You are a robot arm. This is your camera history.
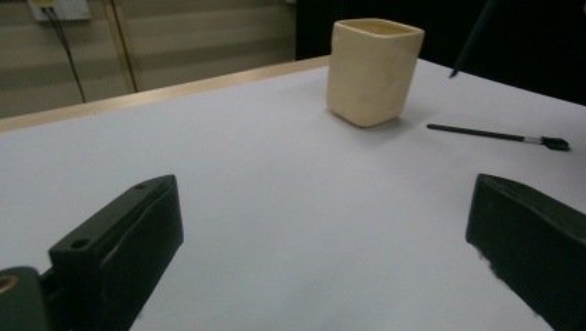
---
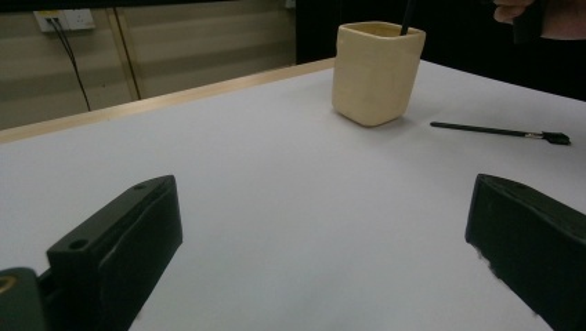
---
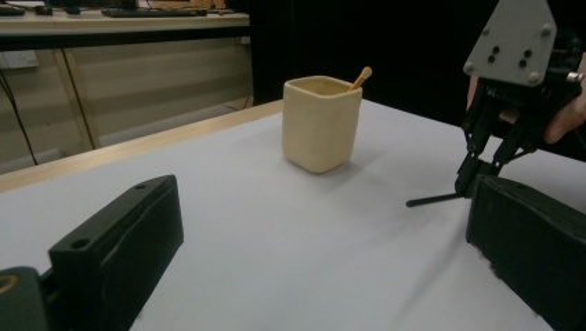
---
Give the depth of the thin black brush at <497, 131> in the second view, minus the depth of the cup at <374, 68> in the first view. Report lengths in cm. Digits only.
5.6
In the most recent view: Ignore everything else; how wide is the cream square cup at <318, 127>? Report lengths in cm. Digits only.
9.8
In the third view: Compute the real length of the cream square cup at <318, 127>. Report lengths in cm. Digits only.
13.8
